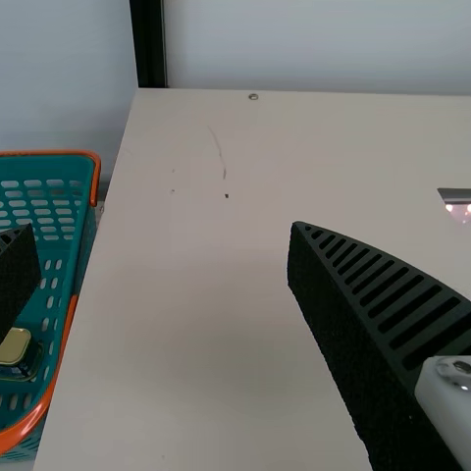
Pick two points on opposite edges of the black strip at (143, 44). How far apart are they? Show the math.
True size ≈ 4.1 cm
Endpoints: (133, 45), (163, 43)
Size in the image = sqrt((163 - 133)^2 + (45 - 43)^2) = 30 px
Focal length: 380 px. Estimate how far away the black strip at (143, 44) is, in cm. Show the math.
Distance from the camera = focal length * true size / size in the image = 380 * 4.1 / 30 = 51.9 cm
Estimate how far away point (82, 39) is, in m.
0.546
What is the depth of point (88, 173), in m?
0.482
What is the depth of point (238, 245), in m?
0.367
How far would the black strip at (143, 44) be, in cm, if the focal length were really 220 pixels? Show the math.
Distance from the camera = focal length * true size / size in the image = 220 * 4.1 / 30 = 30.1 cm
